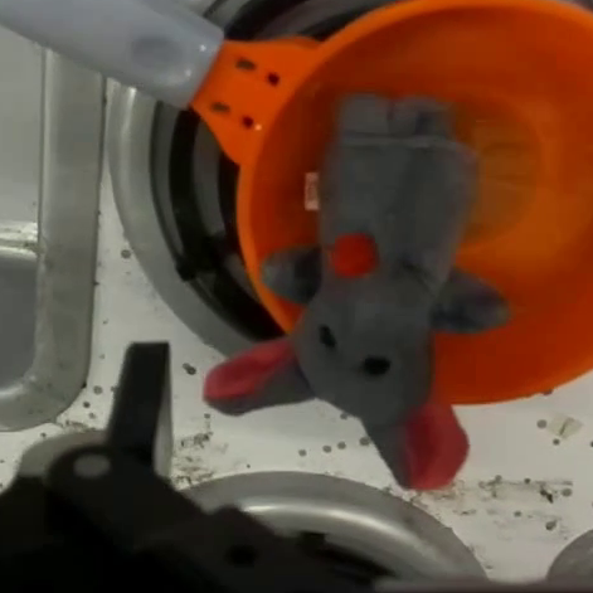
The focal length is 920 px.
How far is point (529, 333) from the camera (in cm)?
20.2
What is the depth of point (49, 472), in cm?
11.3
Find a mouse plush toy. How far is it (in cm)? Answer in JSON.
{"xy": [419, 290], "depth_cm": 17.7}
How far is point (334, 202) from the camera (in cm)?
18.3
